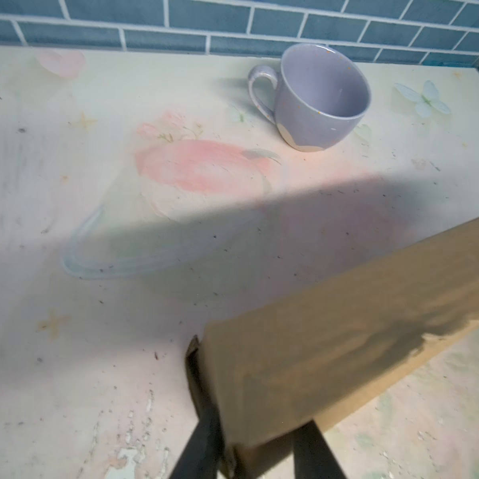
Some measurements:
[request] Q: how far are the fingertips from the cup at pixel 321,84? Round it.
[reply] 39cm
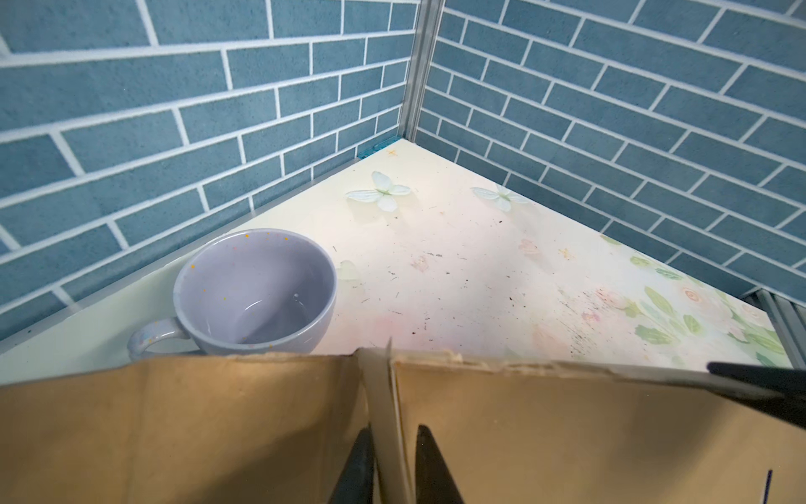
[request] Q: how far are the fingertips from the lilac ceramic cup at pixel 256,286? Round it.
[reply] 24cm
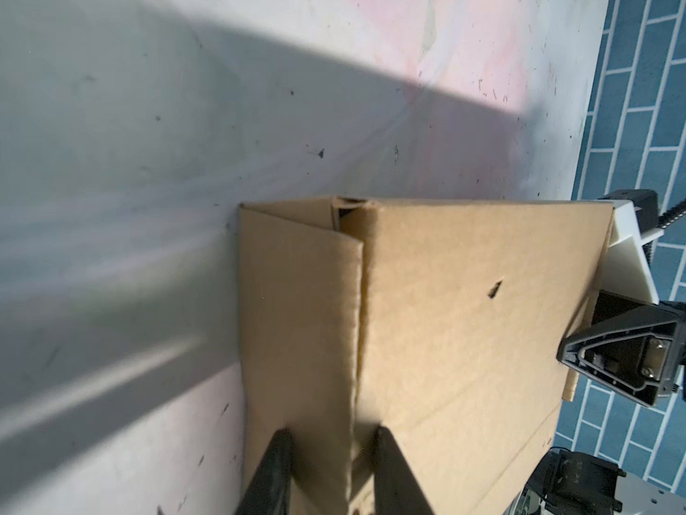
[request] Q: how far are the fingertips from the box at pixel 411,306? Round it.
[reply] 4cm
